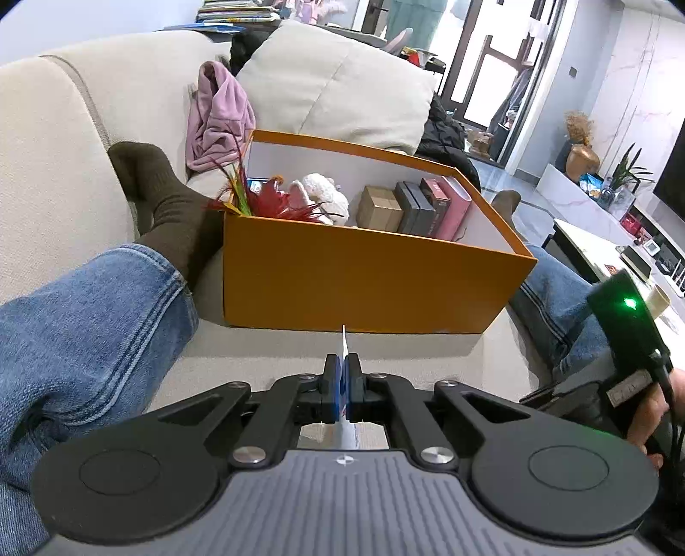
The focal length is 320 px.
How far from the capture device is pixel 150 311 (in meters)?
0.198

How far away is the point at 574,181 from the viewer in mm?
2184

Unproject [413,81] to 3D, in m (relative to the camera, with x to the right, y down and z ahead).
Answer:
(0.168, -0.502, 0.661)

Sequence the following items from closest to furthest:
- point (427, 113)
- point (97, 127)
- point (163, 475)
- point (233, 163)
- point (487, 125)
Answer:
point (163, 475), point (97, 127), point (233, 163), point (427, 113), point (487, 125)

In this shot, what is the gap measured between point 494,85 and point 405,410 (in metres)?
4.440

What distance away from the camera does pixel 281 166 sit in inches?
15.66

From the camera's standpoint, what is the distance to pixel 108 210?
11.91 inches

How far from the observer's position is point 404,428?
0.071 m

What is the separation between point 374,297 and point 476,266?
0.100m

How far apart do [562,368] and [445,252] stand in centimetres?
22.4

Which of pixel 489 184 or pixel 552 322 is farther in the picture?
pixel 489 184

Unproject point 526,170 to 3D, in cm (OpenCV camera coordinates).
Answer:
(178.9, -113.9, 264.7)

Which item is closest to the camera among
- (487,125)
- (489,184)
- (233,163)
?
(233,163)

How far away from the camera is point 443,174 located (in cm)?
44.2

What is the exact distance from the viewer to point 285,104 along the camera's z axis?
1.813 ft

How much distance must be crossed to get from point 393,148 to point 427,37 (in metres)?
2.981

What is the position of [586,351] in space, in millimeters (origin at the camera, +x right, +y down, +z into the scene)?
(286, 78, 295)

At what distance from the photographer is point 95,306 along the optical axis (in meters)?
0.160

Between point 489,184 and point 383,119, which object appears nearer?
point 383,119

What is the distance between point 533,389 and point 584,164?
9.015ft

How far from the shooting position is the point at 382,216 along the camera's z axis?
41.2 cm

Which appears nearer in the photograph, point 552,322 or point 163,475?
point 163,475

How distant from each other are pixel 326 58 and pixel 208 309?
61.8cm
